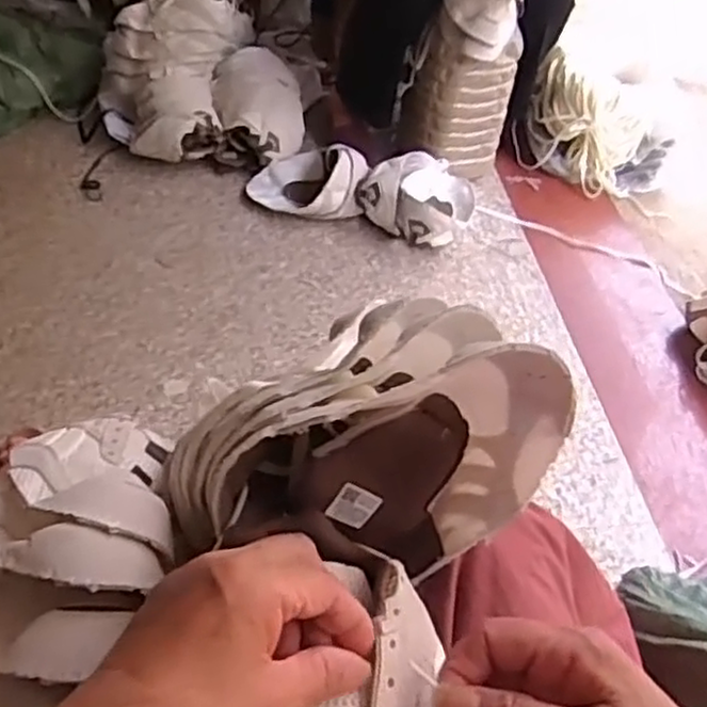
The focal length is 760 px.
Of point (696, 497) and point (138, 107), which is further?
point (138, 107)

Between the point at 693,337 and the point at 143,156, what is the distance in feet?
3.406

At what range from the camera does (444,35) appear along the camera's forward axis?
52.21 inches

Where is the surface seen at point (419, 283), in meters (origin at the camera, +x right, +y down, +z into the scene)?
(0.115, -0.123, 1.315)

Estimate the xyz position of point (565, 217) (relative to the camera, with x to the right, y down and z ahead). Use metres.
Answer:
(0.441, -0.284, 1.560)

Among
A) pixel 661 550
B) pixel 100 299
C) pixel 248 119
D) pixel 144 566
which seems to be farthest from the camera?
pixel 248 119

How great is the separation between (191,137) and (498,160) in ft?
2.051

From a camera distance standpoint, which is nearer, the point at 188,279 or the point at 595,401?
the point at 595,401

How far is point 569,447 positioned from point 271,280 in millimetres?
549

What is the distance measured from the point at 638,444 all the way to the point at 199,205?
873mm

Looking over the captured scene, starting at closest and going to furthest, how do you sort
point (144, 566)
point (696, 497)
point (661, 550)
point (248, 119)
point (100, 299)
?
1. point (144, 566)
2. point (661, 550)
3. point (696, 497)
4. point (100, 299)
5. point (248, 119)

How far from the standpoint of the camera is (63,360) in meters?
1.114

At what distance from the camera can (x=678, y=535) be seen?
1.045 metres

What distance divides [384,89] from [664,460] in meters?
0.867

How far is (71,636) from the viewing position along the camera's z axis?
374 millimetres

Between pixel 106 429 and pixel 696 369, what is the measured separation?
1.000 m

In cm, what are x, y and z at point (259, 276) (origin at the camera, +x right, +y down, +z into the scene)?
(-15.7, -12.9, 127.7)

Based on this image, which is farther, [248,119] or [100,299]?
[248,119]

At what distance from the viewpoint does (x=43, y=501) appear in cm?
42.0

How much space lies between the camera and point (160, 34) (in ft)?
4.659

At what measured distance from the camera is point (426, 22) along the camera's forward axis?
134.2 cm

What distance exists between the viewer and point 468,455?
0.428m

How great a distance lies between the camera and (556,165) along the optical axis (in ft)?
5.149
